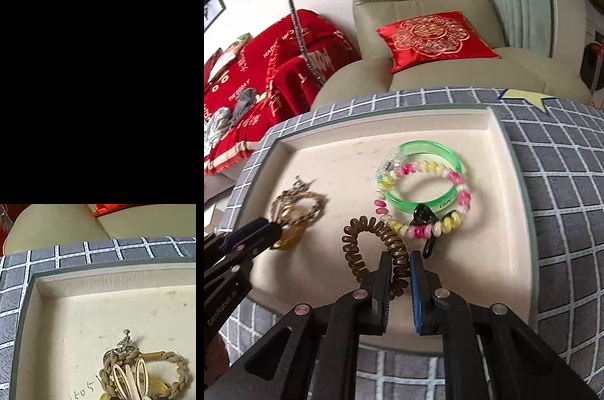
the cream tray seen at 174,277 depth value - 8.7 inches
distance the cream hair clip seen at 134,389 to the surface at 44,335 - 3.8 inches
the cream hair clip seen at 134,389 z-depth - 5.0 inches
closer to camera (the surface at 44,335 vs the surface at 146,248) - the surface at 44,335
